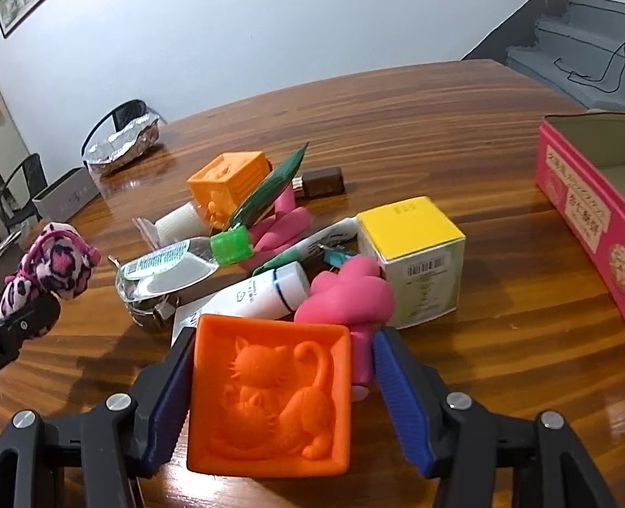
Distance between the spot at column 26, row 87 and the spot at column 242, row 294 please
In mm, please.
3183 millimetres
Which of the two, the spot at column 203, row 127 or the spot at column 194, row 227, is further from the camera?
The spot at column 203, row 127
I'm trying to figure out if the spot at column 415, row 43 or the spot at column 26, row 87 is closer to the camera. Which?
The spot at column 415, row 43
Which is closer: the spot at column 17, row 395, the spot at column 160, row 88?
The spot at column 17, row 395
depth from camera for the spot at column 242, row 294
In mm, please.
204 millimetres
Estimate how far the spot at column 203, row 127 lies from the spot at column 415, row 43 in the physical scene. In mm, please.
1475 millimetres
